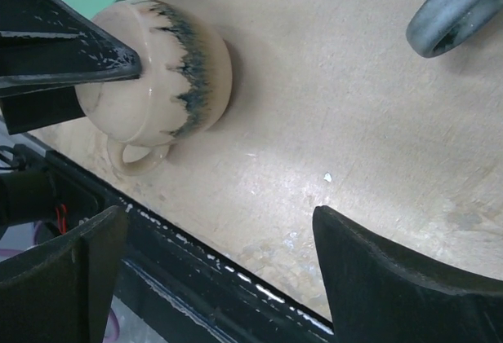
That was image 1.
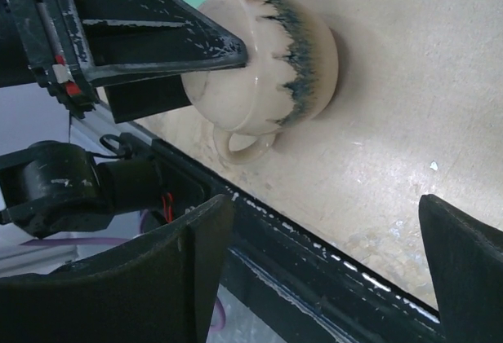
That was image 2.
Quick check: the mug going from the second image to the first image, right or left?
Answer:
left
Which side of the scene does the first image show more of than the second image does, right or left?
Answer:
right
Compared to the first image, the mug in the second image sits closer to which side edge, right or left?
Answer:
right
